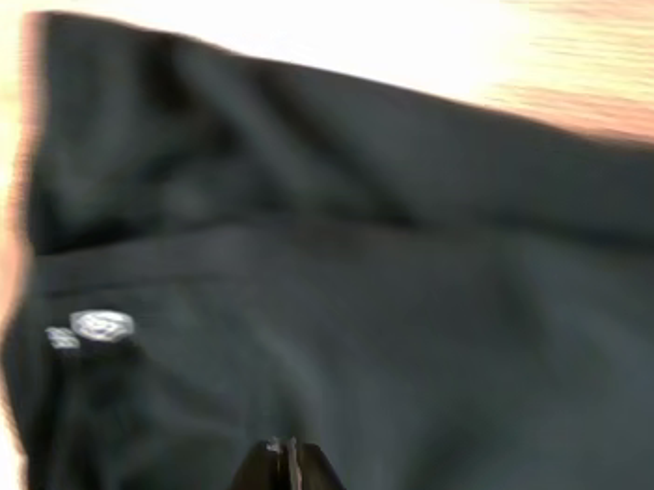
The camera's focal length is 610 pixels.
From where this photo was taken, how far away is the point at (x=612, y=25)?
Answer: 0.153 m.
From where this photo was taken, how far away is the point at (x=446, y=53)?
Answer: 0.175 m.
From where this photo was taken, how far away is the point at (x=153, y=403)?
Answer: 0.237 m.
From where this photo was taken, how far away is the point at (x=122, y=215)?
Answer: 0.233 m.
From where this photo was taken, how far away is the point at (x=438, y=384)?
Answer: 0.184 m.
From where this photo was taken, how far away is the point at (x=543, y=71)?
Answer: 0.162 m.
